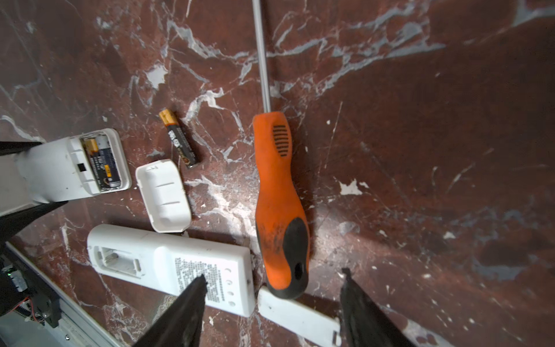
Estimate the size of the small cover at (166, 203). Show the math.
Real span: about 5.8 cm
Endpoints: (153, 162), (176, 232)
Apparent span = sqrt((176 - 153)^2 + (232 - 162)^2) = 74 px
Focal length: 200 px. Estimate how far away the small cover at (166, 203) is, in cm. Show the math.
Depth = focal length * real span / apparent span = 200 * 5.8 / 74 = 15.7 cm
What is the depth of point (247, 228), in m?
0.15
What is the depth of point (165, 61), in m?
0.14
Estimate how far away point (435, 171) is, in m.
0.10
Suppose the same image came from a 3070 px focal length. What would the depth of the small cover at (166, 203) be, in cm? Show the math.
Depth = focal length * real span / apparent span = 3070 * 5.8 / 74 = 240.6 cm
